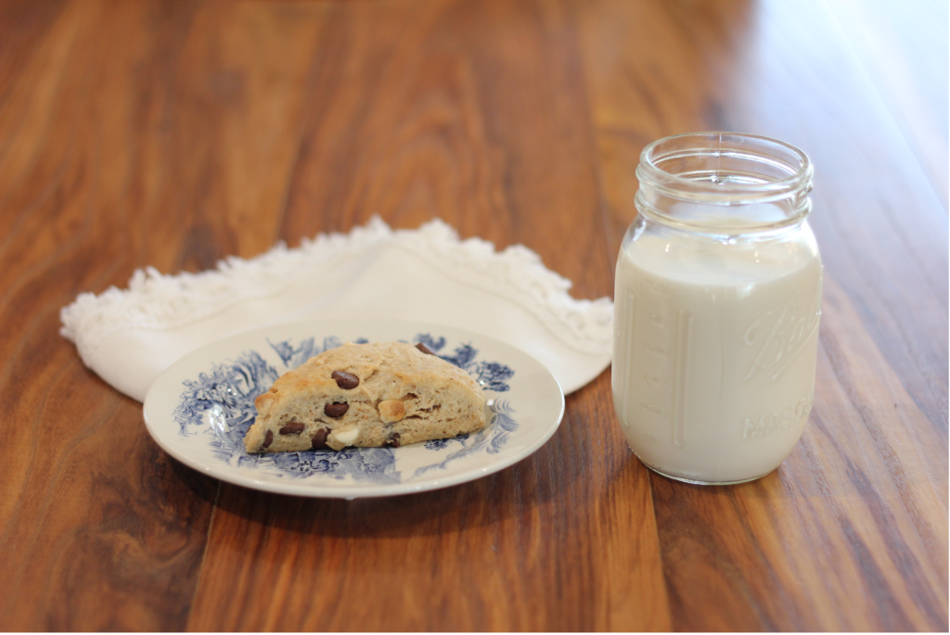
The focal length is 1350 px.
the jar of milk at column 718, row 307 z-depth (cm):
48
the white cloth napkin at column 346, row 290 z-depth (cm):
67
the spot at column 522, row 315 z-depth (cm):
65
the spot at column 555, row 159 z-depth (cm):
87
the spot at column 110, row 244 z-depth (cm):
75
